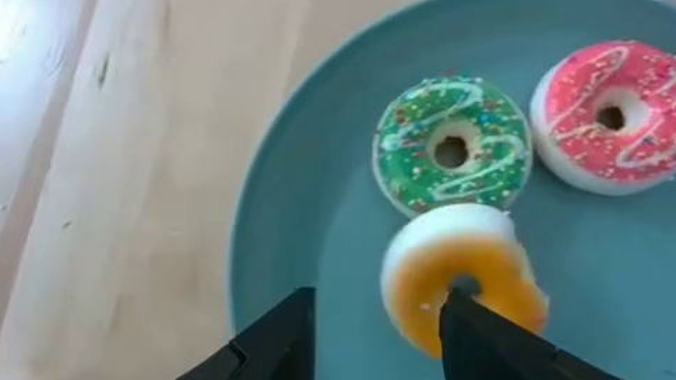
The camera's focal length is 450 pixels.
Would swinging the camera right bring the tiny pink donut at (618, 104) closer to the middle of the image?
yes
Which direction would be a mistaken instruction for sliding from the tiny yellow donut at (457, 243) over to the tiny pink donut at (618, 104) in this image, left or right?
left
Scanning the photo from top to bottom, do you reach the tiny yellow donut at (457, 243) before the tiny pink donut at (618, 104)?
no
